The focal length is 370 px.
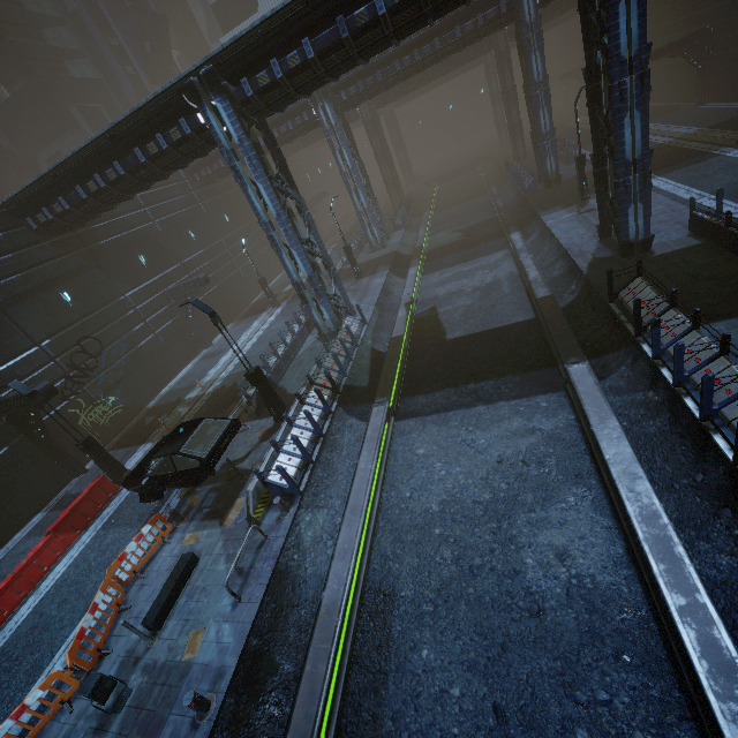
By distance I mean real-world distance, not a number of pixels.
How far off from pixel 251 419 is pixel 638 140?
17.7 metres

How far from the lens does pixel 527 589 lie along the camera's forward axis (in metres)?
7.71

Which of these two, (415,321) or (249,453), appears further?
(415,321)

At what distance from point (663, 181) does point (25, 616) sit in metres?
32.6

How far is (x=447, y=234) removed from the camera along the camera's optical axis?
103 ft

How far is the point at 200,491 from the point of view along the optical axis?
522 inches

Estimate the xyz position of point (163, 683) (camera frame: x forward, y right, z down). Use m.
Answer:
(8.01, -4.47, 6.82)

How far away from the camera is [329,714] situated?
7.14 meters

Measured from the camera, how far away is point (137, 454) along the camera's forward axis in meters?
17.8

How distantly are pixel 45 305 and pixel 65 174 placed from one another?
6.75 m

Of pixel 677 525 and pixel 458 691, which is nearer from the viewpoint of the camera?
pixel 458 691

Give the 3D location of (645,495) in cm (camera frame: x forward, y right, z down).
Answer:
(760, 569, 260)

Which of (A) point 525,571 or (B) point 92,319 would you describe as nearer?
(A) point 525,571

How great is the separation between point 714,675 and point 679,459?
4279mm

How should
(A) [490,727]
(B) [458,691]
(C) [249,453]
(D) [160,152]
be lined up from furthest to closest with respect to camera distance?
1. (D) [160,152]
2. (C) [249,453]
3. (B) [458,691]
4. (A) [490,727]

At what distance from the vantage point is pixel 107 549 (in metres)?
12.6

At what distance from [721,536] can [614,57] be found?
44.9 ft

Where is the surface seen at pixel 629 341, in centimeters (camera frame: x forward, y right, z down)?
(1119, 788, -82)

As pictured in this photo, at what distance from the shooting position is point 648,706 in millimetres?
5770

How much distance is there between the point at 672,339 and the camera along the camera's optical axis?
376 inches

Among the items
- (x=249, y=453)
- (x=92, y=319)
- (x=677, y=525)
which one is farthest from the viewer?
(x=92, y=319)

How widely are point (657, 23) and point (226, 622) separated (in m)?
52.9

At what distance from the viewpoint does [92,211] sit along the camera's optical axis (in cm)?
1855
